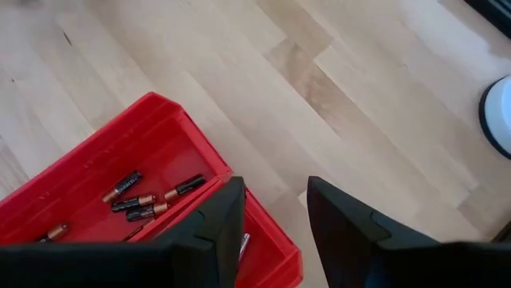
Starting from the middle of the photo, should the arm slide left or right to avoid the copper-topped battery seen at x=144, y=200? right
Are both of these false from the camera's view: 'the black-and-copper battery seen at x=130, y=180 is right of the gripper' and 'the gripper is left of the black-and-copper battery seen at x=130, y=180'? yes
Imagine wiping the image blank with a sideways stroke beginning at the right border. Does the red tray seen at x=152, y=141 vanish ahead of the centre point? no
